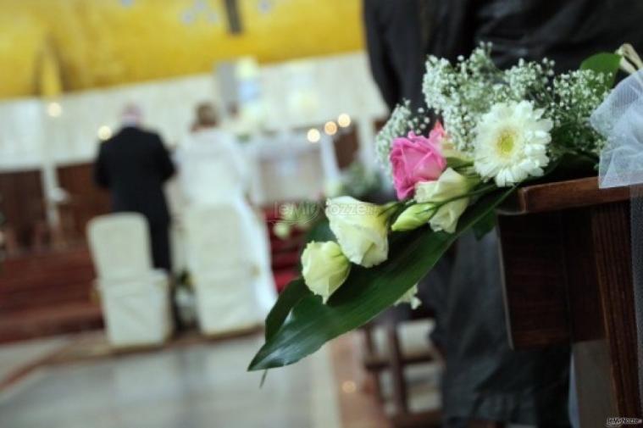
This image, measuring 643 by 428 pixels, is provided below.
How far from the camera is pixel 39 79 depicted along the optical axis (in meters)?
16.0

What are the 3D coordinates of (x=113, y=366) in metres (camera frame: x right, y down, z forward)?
(-1.44, 1.06, 6.21)

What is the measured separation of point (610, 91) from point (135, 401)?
3968mm

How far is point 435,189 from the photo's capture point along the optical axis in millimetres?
1081

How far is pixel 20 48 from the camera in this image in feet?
50.8

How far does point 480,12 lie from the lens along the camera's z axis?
5.64 ft

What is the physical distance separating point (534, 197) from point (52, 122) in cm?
1612

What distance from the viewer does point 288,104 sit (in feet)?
52.6

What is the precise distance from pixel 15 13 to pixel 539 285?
1546 centimetres

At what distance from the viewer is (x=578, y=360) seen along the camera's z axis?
1.30 meters

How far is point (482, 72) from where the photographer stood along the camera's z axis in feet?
4.24

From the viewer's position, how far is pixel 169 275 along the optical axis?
291 inches

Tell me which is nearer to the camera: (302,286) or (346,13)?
(302,286)

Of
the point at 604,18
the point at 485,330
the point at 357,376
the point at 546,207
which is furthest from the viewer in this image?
the point at 357,376

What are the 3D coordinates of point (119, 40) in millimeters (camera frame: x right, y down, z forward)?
(-3627, -3124, 16141)

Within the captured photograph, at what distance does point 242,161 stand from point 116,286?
160 cm

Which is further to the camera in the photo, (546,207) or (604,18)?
(604,18)

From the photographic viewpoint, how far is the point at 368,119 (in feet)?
52.5

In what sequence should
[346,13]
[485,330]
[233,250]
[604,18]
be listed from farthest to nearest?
1. [346,13]
2. [233,250]
3. [485,330]
4. [604,18]

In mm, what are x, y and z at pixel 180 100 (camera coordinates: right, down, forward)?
(-2559, -2066, 16328)

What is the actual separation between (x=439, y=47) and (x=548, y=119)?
2.49ft

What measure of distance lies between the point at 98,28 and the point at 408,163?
1569 centimetres

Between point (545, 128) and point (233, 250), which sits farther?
point (233, 250)
